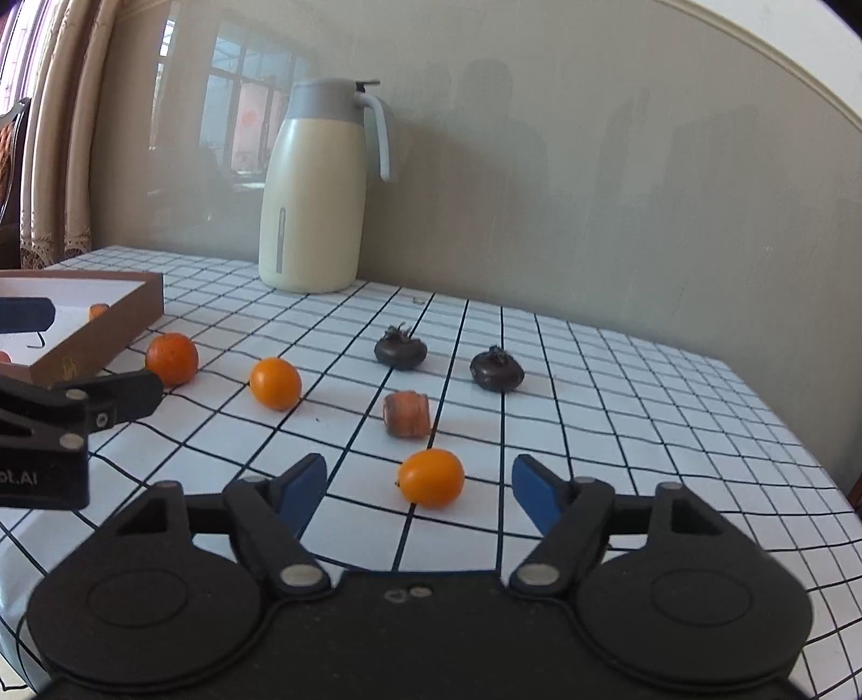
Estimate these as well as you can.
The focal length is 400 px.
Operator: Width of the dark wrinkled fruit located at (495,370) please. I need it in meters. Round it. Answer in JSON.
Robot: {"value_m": 0.04}
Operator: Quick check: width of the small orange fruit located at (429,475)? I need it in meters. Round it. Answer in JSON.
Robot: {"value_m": 0.03}
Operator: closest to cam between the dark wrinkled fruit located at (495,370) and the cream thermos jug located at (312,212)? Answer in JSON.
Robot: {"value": "dark wrinkled fruit"}
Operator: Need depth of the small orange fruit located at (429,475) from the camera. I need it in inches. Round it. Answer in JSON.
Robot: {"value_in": 8}
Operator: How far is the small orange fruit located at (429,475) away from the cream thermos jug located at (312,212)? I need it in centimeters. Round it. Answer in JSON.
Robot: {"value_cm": 36}
